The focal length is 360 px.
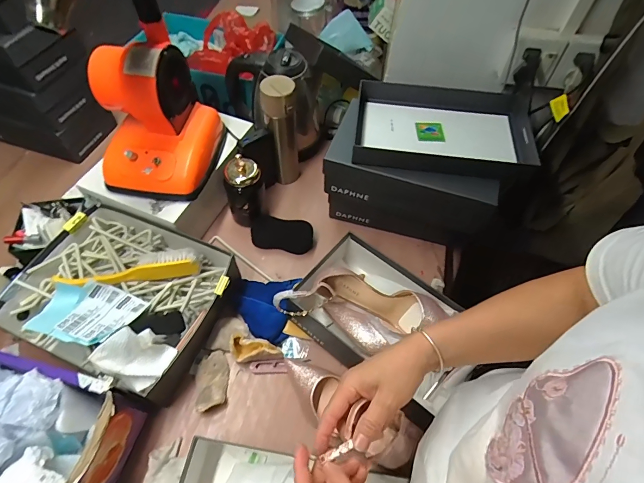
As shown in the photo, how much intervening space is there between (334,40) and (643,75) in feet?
2.181

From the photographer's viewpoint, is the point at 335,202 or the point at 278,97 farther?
the point at 335,202

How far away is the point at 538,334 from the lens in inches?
14.89

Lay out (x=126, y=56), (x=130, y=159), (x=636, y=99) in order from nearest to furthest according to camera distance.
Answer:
(x=126, y=56)
(x=130, y=159)
(x=636, y=99)

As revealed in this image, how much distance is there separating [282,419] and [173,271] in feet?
1.028

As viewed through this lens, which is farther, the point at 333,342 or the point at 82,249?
the point at 82,249

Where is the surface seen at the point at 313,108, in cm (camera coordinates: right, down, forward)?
(-2.0, -30.2, 82.5)

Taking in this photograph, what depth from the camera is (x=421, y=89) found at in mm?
685

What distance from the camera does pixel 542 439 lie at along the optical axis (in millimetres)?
248

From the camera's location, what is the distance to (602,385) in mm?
225

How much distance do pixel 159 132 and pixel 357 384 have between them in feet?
1.782

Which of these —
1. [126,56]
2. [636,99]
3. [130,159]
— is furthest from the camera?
[636,99]

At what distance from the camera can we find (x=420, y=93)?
0.688m

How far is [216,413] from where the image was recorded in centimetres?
58.8

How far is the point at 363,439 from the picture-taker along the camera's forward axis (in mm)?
359

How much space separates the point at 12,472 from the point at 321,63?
0.748m

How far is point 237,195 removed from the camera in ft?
2.302

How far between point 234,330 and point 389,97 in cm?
52.1

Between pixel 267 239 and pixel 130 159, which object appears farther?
pixel 267 239

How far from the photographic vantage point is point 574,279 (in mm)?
377

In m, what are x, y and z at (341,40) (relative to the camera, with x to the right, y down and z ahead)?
(0.051, -0.527, 0.952)

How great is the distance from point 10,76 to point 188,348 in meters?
0.612

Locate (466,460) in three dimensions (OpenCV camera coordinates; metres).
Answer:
(0.138, 0.209, 0.345)
